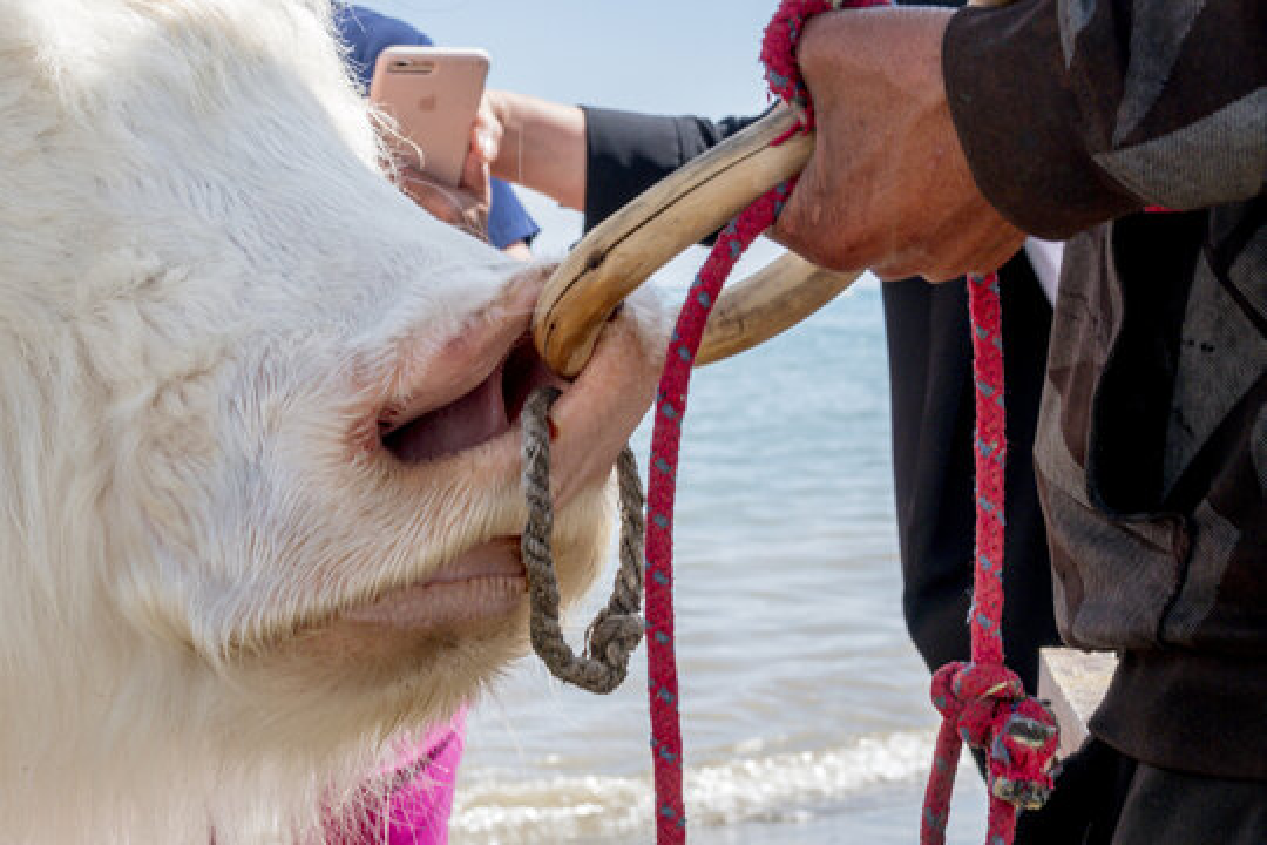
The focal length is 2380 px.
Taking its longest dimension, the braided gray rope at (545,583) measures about 150 millimeters.
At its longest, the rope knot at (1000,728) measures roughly 85 millimeters.
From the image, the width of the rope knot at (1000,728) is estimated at 52 millimeters.
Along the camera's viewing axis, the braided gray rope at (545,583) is 1130 millimeters out.
